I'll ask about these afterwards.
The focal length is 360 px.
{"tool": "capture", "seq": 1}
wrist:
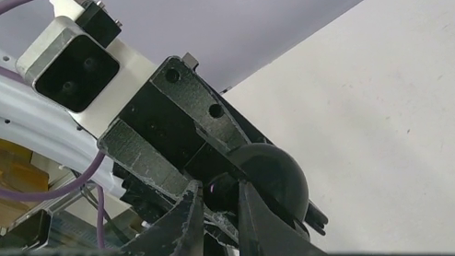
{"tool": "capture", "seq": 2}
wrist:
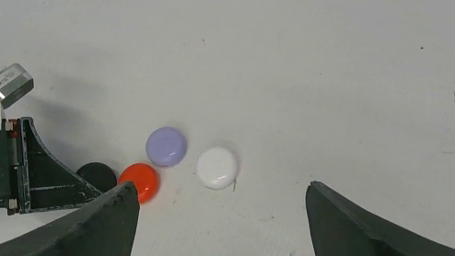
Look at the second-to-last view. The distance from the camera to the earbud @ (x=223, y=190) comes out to 145 millimetres.
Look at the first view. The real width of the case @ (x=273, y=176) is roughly 18 millimetres.
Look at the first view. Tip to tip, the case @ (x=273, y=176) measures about 38 millimetres.
